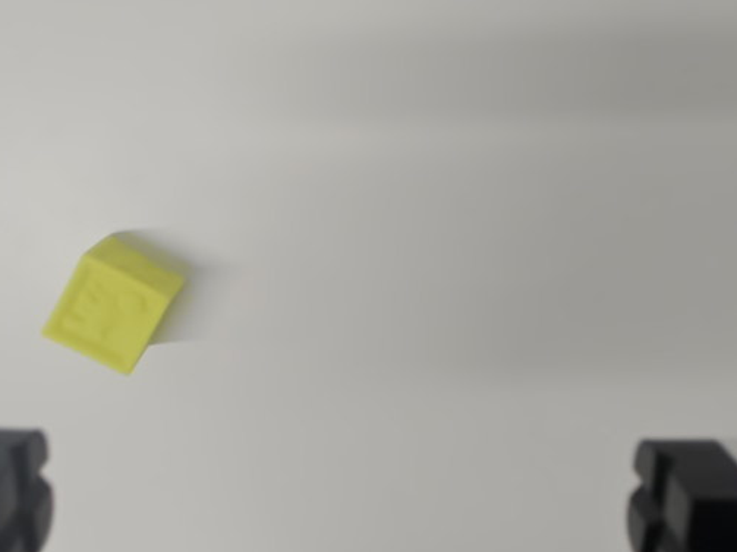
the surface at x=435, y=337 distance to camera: 0.49 metres
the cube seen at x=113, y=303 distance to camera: 0.42 metres
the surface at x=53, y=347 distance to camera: 0.47 metres
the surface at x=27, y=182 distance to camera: 0.44 metres
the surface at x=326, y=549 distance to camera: 0.51 metres
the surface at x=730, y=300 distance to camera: 0.50 metres
